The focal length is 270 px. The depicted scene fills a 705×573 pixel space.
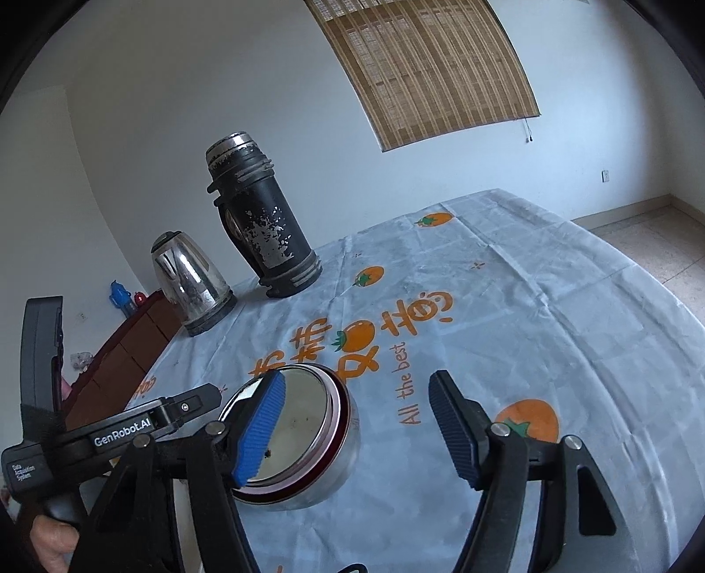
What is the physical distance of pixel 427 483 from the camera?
6.20 inches

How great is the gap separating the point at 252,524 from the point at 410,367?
0.216 m

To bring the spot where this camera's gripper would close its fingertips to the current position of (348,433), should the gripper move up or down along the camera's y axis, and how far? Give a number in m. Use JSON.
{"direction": "down", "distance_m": 0.046}

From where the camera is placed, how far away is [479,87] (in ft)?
3.904

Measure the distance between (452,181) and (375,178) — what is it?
50.6cm

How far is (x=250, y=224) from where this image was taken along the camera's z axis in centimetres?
45.3

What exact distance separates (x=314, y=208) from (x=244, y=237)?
135.1 cm

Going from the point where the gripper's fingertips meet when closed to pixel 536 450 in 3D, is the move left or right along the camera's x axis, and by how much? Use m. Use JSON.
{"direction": "right", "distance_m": 0.060}

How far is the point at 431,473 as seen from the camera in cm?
16.3

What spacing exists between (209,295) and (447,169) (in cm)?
157.3

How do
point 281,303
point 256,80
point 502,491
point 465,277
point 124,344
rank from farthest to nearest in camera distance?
point 124,344
point 256,80
point 281,303
point 465,277
point 502,491

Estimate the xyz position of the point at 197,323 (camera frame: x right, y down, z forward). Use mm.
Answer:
(-377, 48, 568)

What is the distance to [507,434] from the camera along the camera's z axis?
70mm

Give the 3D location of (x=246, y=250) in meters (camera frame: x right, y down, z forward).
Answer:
(-0.224, -0.110, 0.521)

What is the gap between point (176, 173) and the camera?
5.220ft

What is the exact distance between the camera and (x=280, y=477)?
5.28 inches

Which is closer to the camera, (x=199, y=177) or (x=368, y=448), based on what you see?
(x=368, y=448)

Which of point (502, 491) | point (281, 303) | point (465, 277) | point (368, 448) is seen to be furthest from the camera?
point (281, 303)

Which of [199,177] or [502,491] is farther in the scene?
[199,177]

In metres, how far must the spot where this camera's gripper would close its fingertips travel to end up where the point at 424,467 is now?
0.107

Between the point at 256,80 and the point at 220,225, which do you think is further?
the point at 220,225

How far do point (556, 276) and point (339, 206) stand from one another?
1607 millimetres

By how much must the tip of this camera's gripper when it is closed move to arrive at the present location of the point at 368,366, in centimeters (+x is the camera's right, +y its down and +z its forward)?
(1.3, 3.1, 15.3)

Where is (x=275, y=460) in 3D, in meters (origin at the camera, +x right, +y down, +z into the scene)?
(-0.070, 0.138, 0.202)

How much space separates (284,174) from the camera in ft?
5.278

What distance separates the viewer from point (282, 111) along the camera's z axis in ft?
4.507

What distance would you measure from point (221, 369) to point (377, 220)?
5.061 ft
